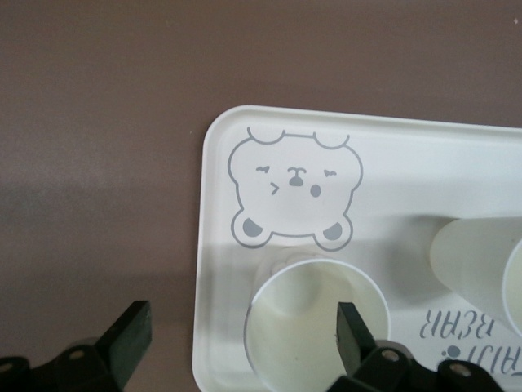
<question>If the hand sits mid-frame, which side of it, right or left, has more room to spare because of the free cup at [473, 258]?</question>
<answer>left</answer>
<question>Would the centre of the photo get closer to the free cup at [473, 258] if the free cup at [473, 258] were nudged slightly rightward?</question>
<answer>no</answer>
